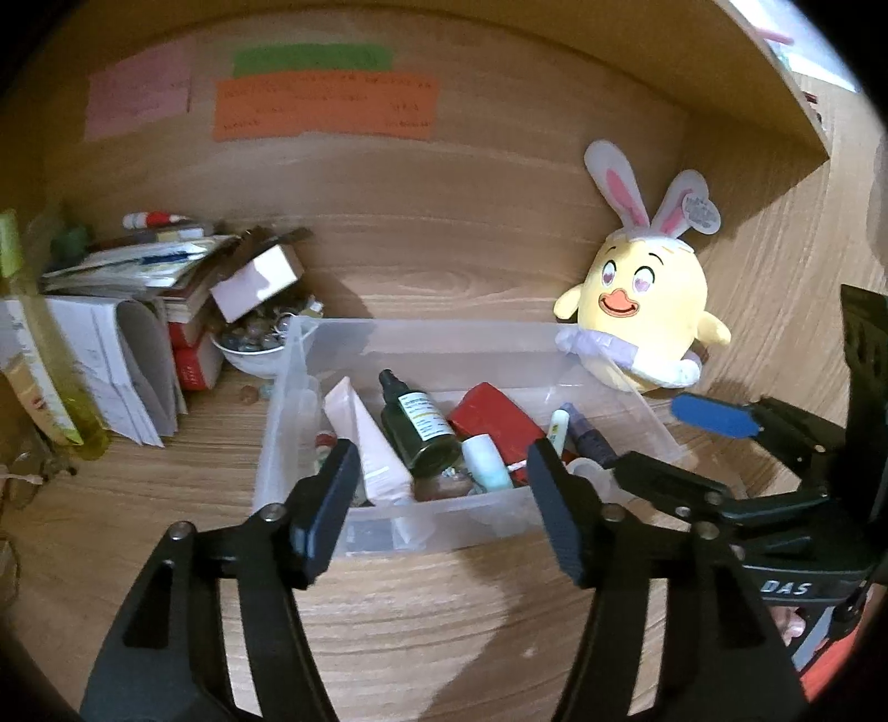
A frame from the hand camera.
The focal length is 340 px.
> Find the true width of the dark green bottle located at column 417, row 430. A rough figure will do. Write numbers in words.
Four centimetres
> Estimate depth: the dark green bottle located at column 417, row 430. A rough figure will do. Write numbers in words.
Twenty-two centimetres
